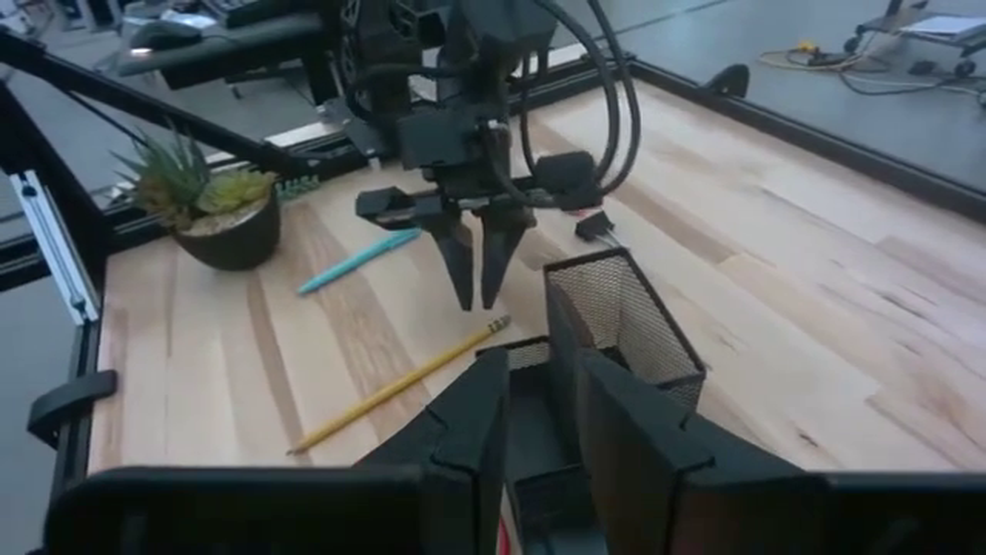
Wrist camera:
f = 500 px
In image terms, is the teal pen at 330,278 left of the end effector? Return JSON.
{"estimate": true}

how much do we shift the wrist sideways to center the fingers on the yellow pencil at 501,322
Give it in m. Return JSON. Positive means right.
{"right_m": -0.007}

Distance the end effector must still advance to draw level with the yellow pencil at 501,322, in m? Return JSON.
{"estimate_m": 0.272}

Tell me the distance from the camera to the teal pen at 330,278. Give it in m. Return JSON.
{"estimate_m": 0.470}

